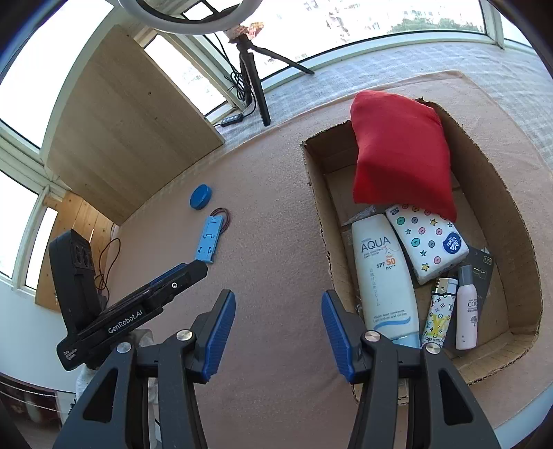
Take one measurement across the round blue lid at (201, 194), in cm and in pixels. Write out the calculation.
Actual size: about 5.0 cm
Endpoints: (193, 209), (207, 185)
Size in the image = sqrt((207 - 193)^2 + (209 - 185)^2) = 28 px
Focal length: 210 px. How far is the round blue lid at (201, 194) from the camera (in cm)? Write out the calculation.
Distance = focal length * actual size / size in the image = 210 * 5.0 / 28 = 37.5 cm
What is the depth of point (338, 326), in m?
0.084
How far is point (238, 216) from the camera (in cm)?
31.5
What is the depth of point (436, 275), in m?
0.143
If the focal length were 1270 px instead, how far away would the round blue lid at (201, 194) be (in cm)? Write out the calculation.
Distance = focal length * actual size / size in the image = 1270 * 5.0 / 28 = 226.8 cm
